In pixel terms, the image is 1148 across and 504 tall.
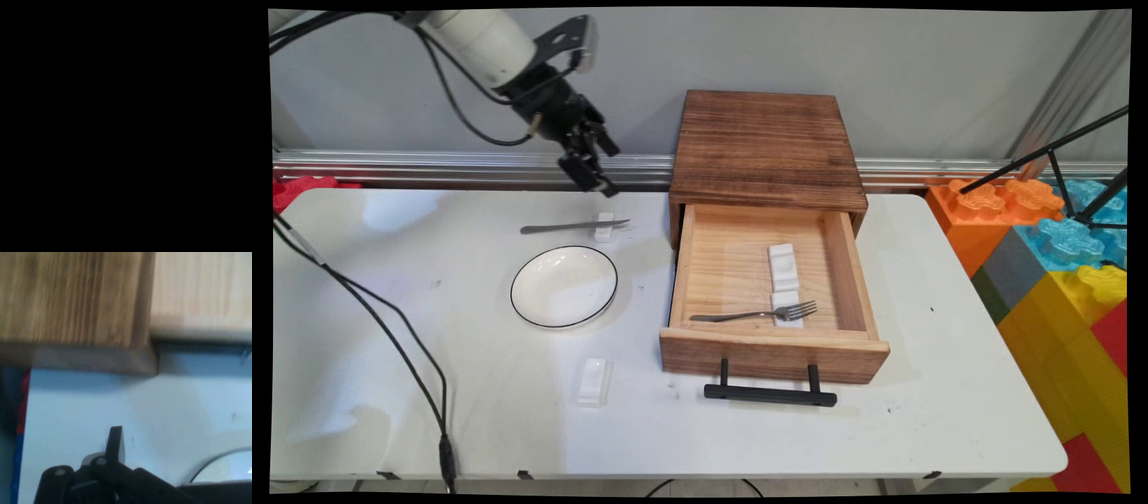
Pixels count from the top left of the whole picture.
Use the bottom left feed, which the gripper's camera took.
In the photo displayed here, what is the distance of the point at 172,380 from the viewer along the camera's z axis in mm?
409

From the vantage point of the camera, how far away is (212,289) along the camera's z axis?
40.3 centimetres

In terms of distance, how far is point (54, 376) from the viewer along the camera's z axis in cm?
43.4

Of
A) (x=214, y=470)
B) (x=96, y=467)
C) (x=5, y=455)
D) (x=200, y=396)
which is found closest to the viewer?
(x=96, y=467)

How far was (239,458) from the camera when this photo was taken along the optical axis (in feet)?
1.211

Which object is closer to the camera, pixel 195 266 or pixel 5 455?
pixel 195 266

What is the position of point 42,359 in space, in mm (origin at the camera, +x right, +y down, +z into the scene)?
(-94, -20, 359)

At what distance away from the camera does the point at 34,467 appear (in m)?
0.412

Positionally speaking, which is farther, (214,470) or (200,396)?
(200,396)

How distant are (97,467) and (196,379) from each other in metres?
0.302

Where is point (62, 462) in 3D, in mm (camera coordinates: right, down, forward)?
(-80, 108, 408)

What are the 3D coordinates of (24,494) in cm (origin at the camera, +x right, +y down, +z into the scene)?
(-12.7, 14.7, 40.6)

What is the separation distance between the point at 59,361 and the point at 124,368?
2.98 inches

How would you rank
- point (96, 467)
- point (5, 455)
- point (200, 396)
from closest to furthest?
point (96, 467) → point (200, 396) → point (5, 455)

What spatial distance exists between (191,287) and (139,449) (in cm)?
21.6

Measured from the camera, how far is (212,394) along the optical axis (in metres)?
0.398

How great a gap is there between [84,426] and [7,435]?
0.333 meters

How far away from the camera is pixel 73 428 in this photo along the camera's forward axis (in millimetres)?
415

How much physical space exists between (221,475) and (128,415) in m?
0.132

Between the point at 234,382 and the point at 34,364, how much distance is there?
0.251m

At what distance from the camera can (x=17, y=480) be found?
23.62 inches

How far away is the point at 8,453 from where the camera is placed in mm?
673
